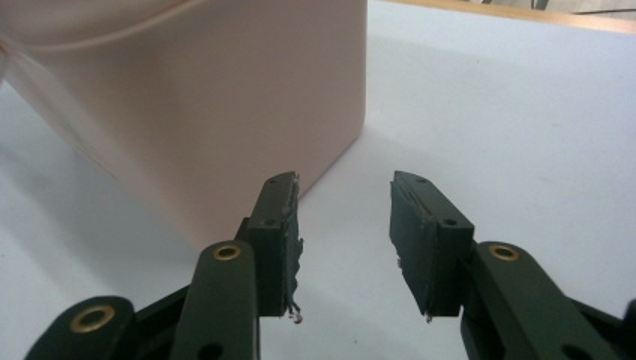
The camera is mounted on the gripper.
depth of the spot at (x=26, y=125)
=> ~30.2 centimetres
How far is the spot at (x=630, y=260) from me, looking through this camera?
=> ~15.6 centimetres
Next, the distance between the spot at (x=630, y=260) and the spot at (x=284, y=143).
=> ~17.7 centimetres
distance camera the spot at (x=428, y=249)
=> ~7.6 centimetres
The spot at (x=569, y=275) further away than the spot at (x=354, y=165)? Reply YES or NO.
=> NO
How far into the scene is the spot at (x=284, y=143), counting from the camera?
=> ~16.7 centimetres
Estimate depth: the spot at (x=533, y=195).
=> ~18.6 centimetres
